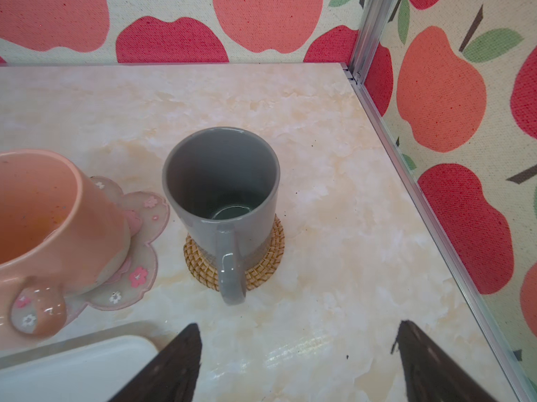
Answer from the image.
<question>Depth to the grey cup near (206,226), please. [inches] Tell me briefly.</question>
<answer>Somewhere near 6.0 inches.</answer>
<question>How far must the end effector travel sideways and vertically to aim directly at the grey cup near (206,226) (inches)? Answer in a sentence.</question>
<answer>Go 2.3 inches left and 0.2 inches up.</answer>
